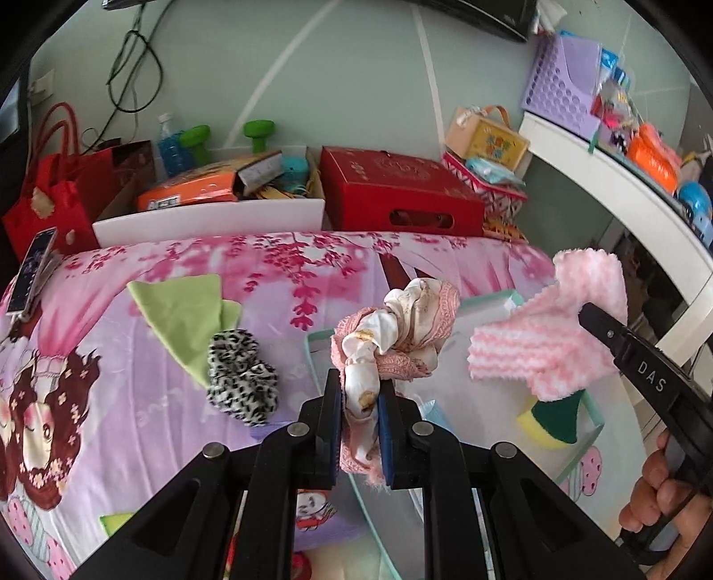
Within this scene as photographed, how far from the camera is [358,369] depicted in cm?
10.4

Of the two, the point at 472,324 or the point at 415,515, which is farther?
the point at 472,324

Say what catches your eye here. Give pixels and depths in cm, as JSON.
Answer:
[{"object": "crumpled peach lacy cloth", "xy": [396, 333], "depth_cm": 11.2}]

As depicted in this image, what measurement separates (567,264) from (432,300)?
0.117 meters

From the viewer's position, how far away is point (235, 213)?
36.4 centimetres

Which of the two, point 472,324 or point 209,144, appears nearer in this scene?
point 472,324

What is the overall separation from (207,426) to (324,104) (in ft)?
2.197

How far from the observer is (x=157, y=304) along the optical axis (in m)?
0.253

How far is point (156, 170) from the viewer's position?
0.493m

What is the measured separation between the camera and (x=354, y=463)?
0.097 m

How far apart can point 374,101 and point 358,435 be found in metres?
0.710

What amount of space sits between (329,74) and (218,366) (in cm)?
64.1

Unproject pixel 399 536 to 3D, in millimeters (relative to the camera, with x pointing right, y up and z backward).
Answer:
(34, -179, -157)

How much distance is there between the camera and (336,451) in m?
0.073

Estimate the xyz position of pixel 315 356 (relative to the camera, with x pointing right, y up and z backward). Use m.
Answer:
(-0.038, -0.047, -0.258)

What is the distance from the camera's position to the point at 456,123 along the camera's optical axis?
0.583m

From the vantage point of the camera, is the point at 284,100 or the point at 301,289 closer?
the point at 301,289

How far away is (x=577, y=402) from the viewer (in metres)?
0.224
